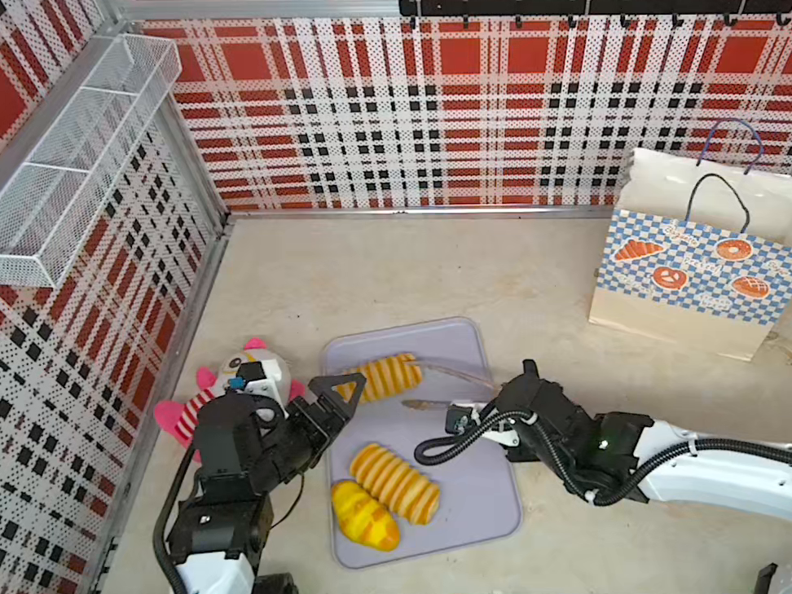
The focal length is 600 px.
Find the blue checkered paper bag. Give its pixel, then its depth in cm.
(705, 250), 86.5 cm
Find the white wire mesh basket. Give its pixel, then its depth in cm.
(31, 235), 69.2 cm
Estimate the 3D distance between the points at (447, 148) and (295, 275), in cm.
38.6
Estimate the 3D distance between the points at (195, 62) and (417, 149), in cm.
41.3
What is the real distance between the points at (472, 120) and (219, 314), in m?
0.588
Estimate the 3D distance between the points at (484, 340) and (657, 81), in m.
0.548
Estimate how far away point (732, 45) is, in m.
0.991
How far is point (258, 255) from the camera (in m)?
1.187
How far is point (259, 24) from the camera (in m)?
0.953
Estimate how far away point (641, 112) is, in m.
1.111
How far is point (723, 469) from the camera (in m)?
0.514
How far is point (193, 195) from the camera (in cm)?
117.6
